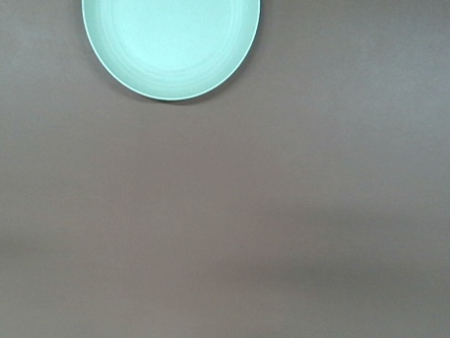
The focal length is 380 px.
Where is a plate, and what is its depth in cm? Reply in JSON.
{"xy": [171, 37], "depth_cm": 51.0}
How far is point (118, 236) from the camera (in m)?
0.590
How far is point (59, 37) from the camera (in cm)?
51.5
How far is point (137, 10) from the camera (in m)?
0.501
